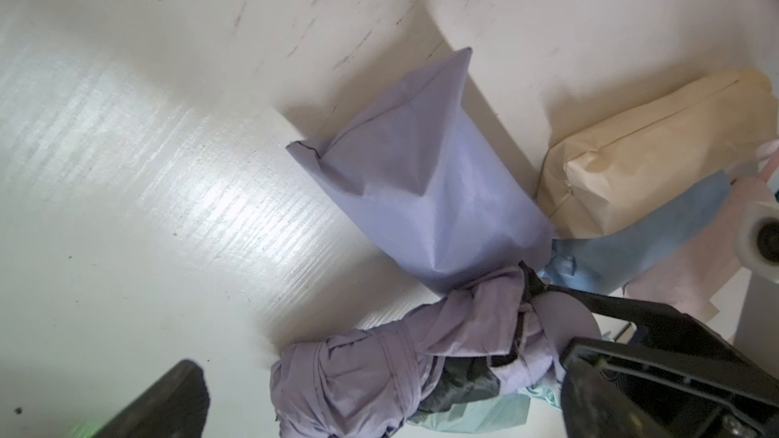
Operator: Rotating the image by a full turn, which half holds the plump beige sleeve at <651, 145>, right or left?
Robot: right
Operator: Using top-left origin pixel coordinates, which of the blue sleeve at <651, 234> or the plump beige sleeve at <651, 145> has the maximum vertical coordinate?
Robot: the blue sleeve
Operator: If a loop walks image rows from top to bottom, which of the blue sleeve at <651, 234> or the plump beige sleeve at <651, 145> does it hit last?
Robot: the blue sleeve
